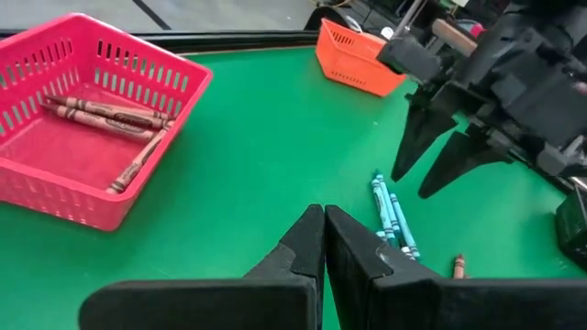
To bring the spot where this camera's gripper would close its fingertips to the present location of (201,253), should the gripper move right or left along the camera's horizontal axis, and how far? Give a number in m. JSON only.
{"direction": "left", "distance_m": 0.076}

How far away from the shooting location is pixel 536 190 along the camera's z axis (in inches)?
22.00

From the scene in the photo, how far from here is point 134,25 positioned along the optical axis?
1.740 metres

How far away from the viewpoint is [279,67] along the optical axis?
18.24 inches

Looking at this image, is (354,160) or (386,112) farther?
(386,112)

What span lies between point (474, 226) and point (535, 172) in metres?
0.394

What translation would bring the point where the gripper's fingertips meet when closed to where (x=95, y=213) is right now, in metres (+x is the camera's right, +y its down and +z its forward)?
(-0.124, 0.007, 0.056)

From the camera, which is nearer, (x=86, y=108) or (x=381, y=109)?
(x=86, y=108)

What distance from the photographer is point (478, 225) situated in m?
0.378

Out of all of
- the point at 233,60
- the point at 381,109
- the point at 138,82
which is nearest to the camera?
the point at 138,82

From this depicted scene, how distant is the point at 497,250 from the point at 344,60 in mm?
340

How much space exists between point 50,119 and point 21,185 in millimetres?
94

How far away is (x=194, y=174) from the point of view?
0.249 m

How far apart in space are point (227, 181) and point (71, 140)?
0.120m

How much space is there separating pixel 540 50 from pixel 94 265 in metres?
0.332

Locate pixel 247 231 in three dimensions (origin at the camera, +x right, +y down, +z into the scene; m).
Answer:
(-0.039, 0.051, 0.232)

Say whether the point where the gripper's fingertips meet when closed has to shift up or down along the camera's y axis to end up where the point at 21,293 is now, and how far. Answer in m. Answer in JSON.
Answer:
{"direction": "down", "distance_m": 0.045}

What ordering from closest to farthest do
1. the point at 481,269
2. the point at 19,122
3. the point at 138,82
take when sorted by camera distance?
the point at 19,122, the point at 138,82, the point at 481,269

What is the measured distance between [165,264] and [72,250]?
0.052 meters

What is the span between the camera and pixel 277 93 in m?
0.403

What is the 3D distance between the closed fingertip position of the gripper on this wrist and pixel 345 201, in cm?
20.0

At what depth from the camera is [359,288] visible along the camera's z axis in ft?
0.212

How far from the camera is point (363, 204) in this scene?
1.026ft

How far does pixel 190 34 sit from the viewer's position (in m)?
0.392

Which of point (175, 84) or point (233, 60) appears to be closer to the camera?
point (175, 84)

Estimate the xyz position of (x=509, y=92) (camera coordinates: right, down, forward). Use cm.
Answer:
(14.2, -5.0, 19.5)

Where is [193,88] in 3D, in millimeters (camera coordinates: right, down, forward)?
(-90, -69, 260)
